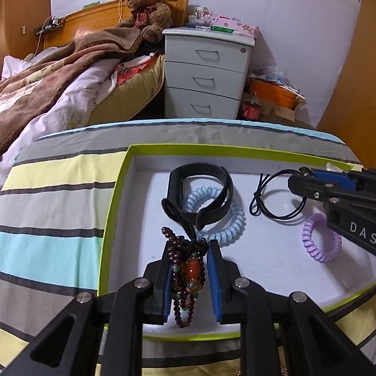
Operator: the depth at the spot at 259,102?
Robot: About 95.3 cm.
Operator: How far does the camera sit from the spot at 210,237?
Robot: About 14.2 cm.
Operator: Measure the spot at 259,102 to the spot at 210,237, straight line.
Robot: About 104.1 cm.
Operator: The spot at 160,177 is how far from the camera?
Robot: About 18.5 cm.
Operator: Could you figure out which of the spot at 103,261 and the spot at 243,243 is farther away?
Robot: The spot at 243,243.
Operator: What's the camera's distance to the spot at 190,61?
Robot: About 73.2 cm.
